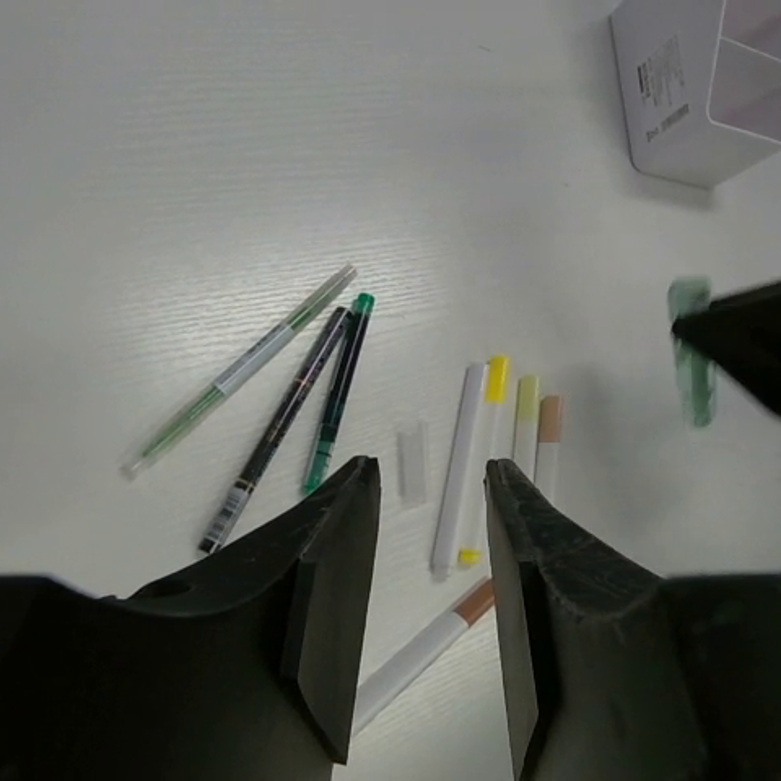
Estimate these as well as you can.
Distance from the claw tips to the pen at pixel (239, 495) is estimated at 17.8 cm.
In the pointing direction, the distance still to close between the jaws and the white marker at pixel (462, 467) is 11.3 cm.
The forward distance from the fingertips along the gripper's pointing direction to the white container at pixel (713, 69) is 34.5 cm.
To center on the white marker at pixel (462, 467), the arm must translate right.
